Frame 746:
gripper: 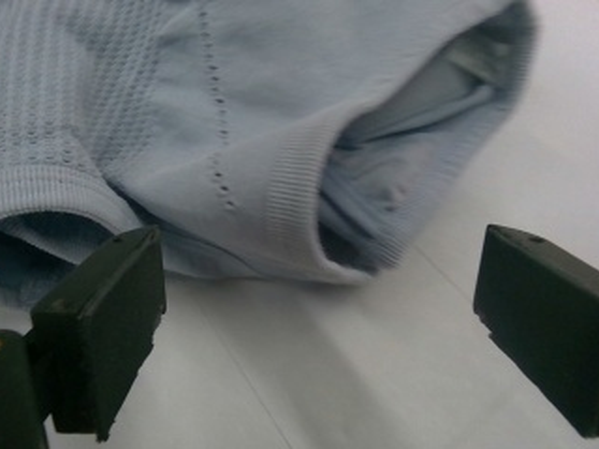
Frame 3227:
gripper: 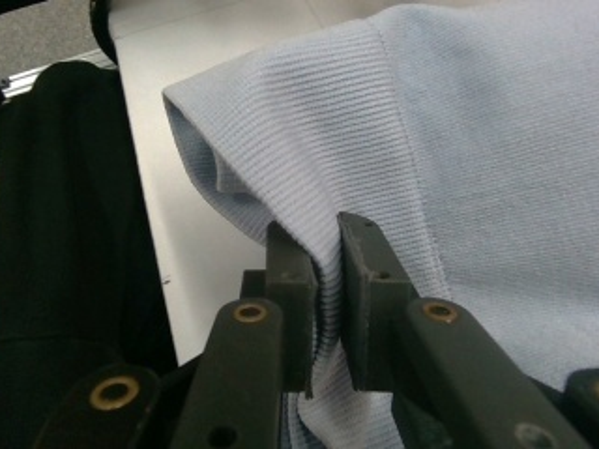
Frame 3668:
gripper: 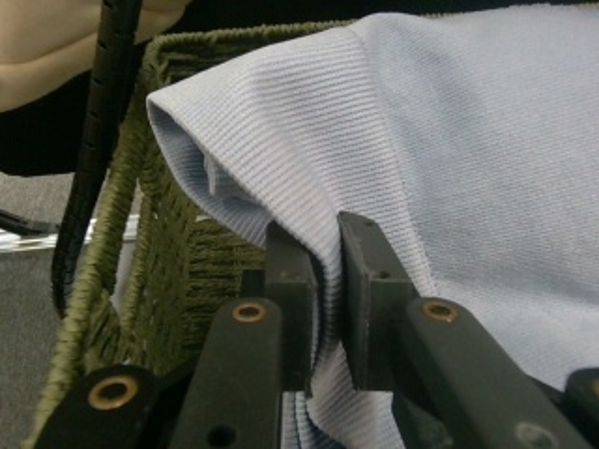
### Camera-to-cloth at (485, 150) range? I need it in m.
~0.152 m.

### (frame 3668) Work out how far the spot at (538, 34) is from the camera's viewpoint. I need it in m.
~0.175 m.

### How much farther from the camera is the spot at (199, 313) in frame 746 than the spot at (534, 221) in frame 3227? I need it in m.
0.033 m.

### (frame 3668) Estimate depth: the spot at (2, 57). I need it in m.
~0.166 m.

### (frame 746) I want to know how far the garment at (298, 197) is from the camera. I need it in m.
~0.108 m.

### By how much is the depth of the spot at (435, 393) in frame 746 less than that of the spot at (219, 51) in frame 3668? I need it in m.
0.089 m.

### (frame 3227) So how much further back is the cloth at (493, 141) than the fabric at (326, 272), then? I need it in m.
~0.037 m.

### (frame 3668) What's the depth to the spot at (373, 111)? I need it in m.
~0.127 m.

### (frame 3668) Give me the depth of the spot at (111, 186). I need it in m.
~0.161 m.

